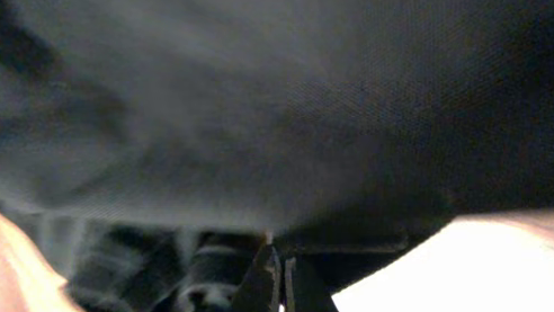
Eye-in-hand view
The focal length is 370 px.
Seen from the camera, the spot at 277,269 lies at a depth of 3.4 in.
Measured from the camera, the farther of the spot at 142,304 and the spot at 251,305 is the spot at 142,304.
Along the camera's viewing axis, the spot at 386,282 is 5.0 in out.
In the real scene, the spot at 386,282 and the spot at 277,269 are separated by 2.3 in, point to point.
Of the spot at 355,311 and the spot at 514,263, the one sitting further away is the spot at 355,311.
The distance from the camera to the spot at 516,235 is 4.0 in.
